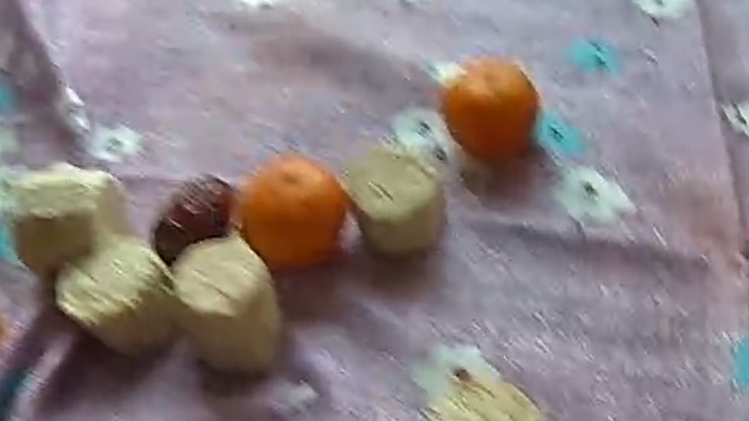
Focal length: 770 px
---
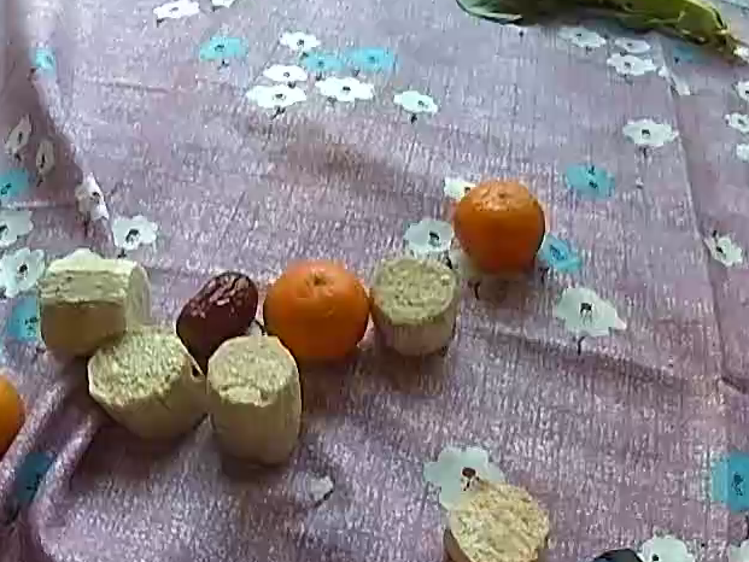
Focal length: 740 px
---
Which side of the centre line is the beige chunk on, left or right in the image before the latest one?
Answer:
left
